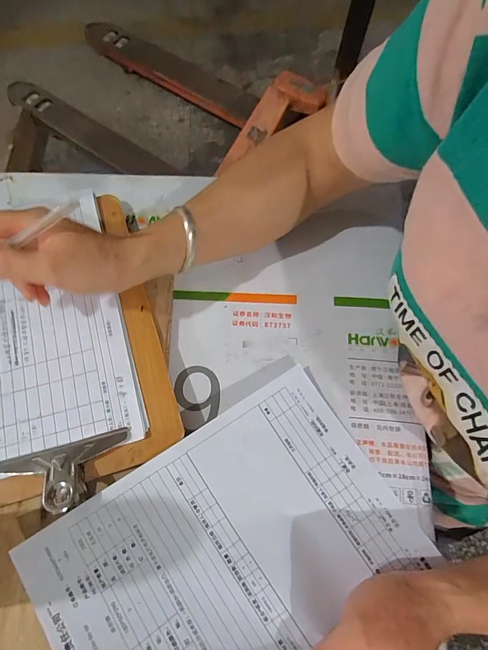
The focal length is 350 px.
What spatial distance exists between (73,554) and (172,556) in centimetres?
7.9

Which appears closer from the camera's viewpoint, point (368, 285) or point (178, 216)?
point (178, 216)

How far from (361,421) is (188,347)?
0.586ft

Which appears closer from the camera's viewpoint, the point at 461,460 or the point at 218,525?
the point at 461,460

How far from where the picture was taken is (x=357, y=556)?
0.922ft

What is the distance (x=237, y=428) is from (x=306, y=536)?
107 millimetres

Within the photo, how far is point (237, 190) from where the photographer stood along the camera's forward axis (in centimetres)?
33.0

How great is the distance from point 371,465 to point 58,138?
2.03 metres

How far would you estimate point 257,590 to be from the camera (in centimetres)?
24.9

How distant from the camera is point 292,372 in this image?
13.00 inches

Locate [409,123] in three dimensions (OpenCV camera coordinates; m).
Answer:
(0.101, -0.124, 0.269)

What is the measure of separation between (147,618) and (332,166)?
1.276ft

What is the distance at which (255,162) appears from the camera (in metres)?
0.34

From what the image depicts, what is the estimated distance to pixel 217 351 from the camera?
0.35 metres

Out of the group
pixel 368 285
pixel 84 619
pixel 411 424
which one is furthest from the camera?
pixel 368 285

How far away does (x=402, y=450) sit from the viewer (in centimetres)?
32.2

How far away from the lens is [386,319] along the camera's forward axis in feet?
1.23

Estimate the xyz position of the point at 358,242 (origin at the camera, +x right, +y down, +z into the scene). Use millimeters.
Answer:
(116, -81, 418)

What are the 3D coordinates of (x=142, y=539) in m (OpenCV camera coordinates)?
(-0.083, 0.178, 0.249)

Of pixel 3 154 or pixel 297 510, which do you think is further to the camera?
pixel 3 154

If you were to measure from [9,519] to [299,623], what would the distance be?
10.07 inches

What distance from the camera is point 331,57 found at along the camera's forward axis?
2.09 metres

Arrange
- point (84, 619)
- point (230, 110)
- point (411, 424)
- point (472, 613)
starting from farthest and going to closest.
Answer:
point (230, 110) → point (411, 424) → point (472, 613) → point (84, 619)
